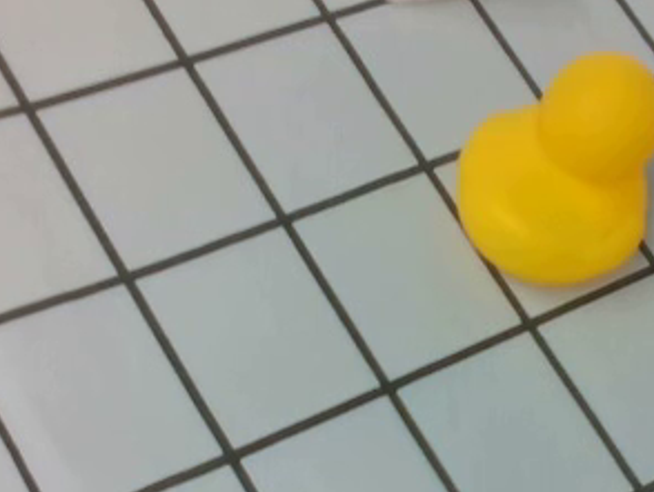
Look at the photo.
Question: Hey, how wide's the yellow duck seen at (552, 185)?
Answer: approx. 4 centimeters

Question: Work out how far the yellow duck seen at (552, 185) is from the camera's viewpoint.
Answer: approx. 31 centimeters

